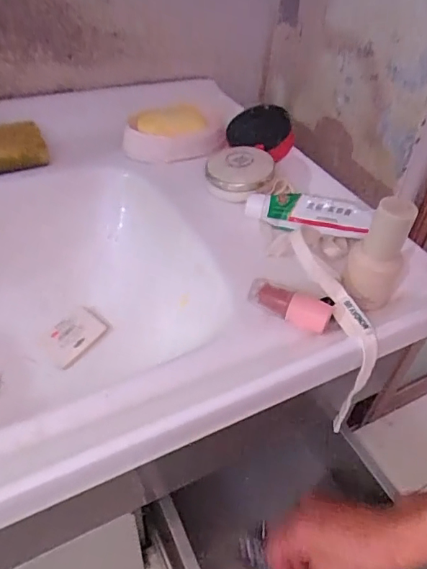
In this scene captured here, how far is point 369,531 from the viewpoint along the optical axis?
37.1cm

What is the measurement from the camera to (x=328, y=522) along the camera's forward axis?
38.7cm

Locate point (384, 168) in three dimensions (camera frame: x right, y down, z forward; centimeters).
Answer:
(19.3, -13.1, 52.1)

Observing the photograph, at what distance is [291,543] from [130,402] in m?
0.203

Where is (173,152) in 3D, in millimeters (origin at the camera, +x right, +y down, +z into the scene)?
(-44, -149, 516)

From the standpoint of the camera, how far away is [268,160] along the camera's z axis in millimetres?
482

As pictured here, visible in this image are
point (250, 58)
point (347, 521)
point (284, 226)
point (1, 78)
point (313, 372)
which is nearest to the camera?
point (313, 372)

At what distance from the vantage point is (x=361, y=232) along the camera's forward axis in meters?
0.424

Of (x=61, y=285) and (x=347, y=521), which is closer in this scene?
(x=347, y=521)

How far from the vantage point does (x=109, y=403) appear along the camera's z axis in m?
0.309

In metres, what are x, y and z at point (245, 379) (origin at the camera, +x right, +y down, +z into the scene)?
(0.022, 0.065, 0.319)

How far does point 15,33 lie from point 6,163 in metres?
0.143

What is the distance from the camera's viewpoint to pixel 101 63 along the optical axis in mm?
542

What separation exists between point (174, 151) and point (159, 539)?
412 mm

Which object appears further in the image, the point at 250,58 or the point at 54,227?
the point at 250,58

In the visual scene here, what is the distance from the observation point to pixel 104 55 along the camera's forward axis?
0.538 m

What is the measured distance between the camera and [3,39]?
487 mm

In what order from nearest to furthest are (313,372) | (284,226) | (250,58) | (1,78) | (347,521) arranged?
(313,372), (347,521), (284,226), (1,78), (250,58)

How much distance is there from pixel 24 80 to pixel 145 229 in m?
0.224

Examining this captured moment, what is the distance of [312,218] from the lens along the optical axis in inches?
17.26

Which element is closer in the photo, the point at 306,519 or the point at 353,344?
the point at 353,344

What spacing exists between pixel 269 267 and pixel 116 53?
1.101 ft

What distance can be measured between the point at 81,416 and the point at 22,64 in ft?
1.354
